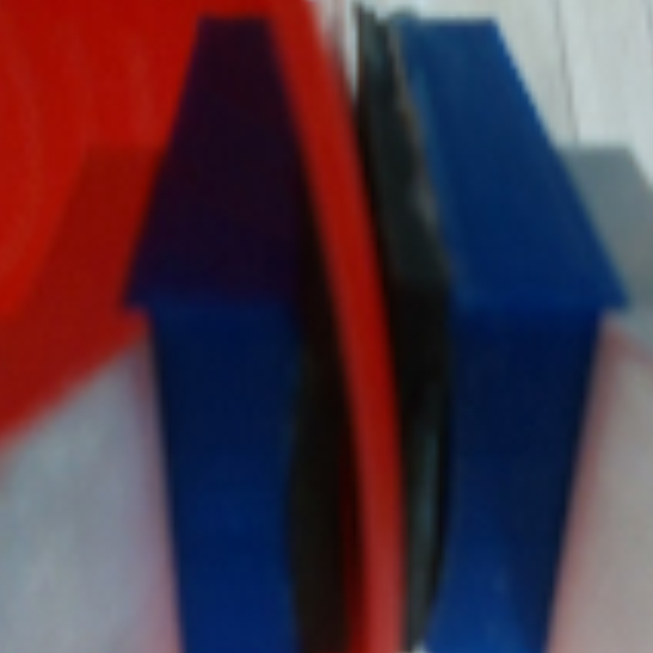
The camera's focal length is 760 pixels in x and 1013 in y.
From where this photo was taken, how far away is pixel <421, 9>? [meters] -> 0.238 m
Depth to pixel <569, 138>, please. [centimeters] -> 25.4 cm
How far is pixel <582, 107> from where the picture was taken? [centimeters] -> 25.2 cm
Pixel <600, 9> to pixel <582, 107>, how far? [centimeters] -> 2.4 cm
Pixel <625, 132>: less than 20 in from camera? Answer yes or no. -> Yes
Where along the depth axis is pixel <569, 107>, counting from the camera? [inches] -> 9.9 in
